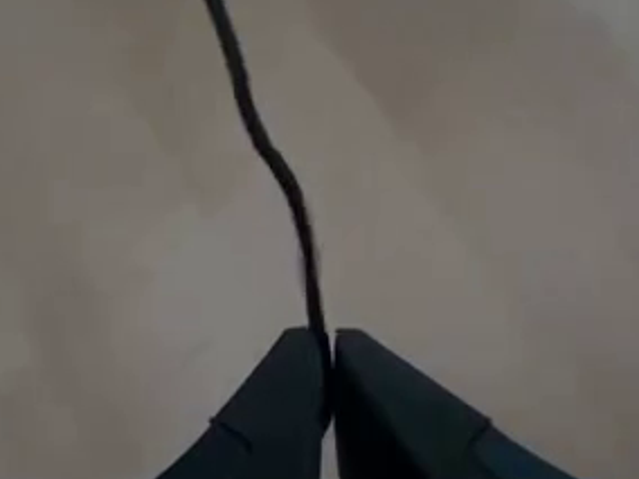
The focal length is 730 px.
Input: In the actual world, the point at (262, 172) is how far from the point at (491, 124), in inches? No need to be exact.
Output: 2 inches.
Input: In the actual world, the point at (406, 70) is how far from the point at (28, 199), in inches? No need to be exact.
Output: 3 inches.
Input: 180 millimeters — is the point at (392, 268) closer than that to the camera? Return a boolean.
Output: True
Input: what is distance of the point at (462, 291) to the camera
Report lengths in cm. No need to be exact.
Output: 14 centimeters.
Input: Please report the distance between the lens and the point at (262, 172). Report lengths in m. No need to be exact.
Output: 0.15 meters.
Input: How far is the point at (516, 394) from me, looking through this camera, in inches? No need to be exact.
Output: 5 inches.
